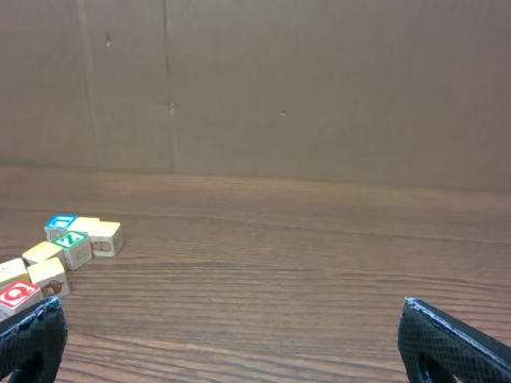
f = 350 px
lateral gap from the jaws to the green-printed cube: left: 177 millimeters
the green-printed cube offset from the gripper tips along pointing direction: 257 millimeters
